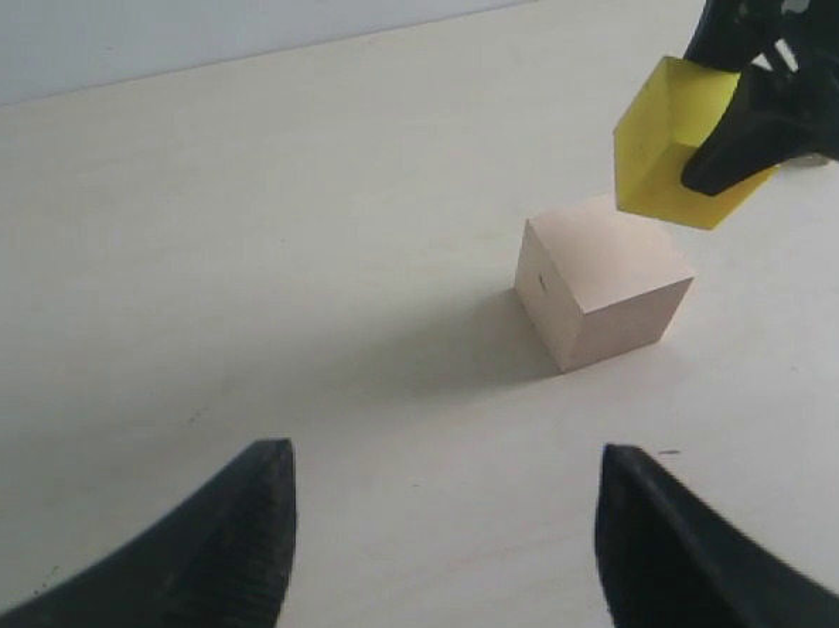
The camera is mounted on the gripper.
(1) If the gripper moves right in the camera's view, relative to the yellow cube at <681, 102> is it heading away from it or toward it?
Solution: toward it
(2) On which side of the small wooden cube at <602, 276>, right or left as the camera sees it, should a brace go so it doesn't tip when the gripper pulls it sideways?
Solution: left
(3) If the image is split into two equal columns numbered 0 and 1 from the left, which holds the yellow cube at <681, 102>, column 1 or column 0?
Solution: column 1
